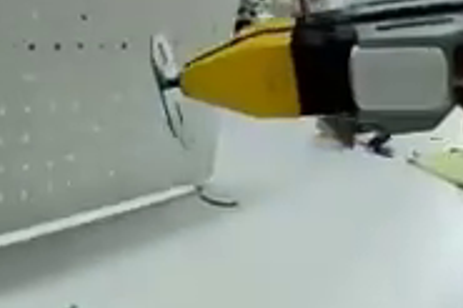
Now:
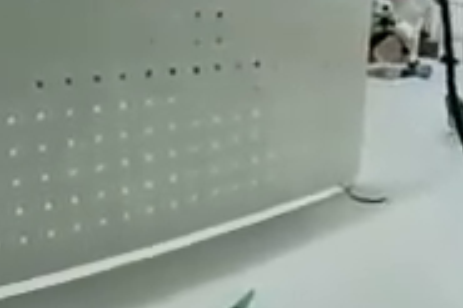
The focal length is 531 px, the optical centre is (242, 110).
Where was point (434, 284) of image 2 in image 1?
[293, 295]
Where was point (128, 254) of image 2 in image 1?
out of view
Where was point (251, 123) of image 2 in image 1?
[107, 110]
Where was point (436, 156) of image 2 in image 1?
[297, 160]
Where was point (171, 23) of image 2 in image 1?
out of view
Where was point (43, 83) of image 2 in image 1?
out of view
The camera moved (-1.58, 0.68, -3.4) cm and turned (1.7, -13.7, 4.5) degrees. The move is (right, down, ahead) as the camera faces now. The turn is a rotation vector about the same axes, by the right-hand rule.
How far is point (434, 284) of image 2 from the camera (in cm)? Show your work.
In image 1: (293, 295)
Lens distortion: too large to triangulate
Depth ~ 45.5 cm
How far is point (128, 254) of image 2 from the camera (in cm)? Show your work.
In image 1: out of view, so can't triangulate
Depth ~ 48.6 cm
